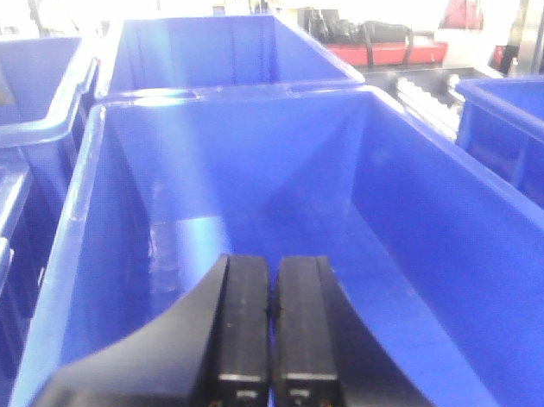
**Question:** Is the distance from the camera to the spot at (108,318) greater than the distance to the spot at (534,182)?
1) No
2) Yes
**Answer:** 1

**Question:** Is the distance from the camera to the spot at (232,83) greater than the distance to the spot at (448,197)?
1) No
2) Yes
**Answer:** 2

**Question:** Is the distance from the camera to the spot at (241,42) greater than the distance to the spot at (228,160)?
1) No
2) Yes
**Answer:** 2

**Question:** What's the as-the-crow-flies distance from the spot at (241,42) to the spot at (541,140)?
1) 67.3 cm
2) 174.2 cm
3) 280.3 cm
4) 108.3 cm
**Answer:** 1

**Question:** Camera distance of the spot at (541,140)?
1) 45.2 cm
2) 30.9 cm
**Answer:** 1

